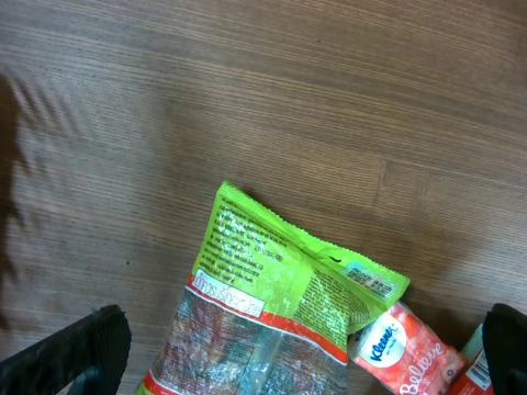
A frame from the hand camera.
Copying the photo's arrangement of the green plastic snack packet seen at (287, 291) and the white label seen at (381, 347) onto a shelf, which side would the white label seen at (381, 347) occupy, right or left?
Right.
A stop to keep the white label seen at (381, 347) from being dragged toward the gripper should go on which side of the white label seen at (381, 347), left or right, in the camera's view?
Left.
